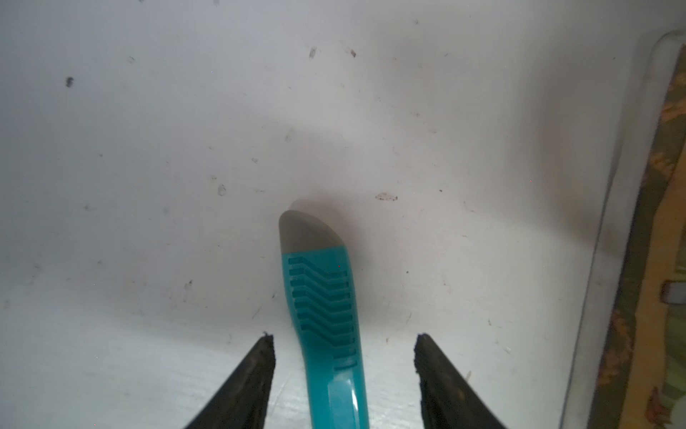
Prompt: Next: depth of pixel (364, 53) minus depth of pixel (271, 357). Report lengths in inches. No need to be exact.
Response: 2

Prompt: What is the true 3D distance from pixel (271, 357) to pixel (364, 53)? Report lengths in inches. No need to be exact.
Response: 6

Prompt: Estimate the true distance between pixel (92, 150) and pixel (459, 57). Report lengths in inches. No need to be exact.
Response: 9

